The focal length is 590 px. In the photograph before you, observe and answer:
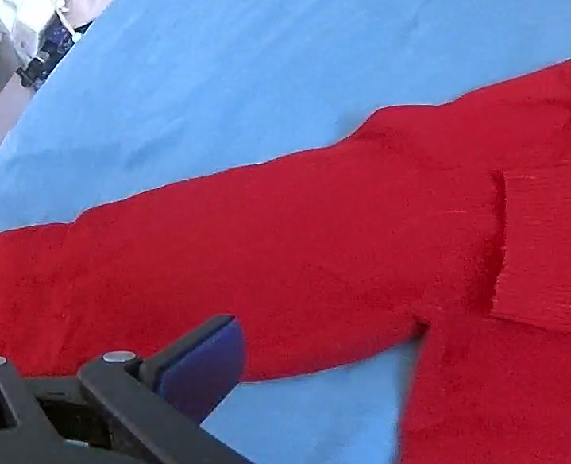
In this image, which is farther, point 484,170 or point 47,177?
point 47,177

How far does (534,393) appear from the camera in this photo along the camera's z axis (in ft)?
0.69

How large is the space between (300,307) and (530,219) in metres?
0.12

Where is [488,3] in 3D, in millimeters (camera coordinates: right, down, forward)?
(149, -176, 409)

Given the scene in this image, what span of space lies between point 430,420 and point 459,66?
242 millimetres

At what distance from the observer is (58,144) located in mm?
485

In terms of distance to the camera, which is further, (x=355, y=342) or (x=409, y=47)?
(x=409, y=47)

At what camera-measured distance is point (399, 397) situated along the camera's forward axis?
240mm

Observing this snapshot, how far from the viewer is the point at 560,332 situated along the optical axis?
22.0 cm

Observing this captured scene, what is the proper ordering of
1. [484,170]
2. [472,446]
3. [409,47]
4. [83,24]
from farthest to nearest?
[83,24] → [409,47] → [484,170] → [472,446]

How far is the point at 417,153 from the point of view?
31.6cm

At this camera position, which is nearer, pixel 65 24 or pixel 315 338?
pixel 315 338

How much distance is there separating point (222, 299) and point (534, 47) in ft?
0.84

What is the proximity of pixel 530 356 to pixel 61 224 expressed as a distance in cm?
32.3

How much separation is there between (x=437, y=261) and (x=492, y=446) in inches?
3.77

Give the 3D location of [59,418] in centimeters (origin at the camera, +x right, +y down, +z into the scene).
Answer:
(-3.8, 3.0, 8.9)

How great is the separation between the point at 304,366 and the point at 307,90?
21.6 centimetres

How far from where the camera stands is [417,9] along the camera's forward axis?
1.425 feet

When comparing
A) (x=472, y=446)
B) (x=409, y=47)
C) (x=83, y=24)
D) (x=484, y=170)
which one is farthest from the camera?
(x=83, y=24)

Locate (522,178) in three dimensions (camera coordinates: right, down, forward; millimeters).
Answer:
(118, -27, 278)

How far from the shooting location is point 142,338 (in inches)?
12.32

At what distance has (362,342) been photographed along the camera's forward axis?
10.27 inches

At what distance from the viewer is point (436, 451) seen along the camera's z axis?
0.22m
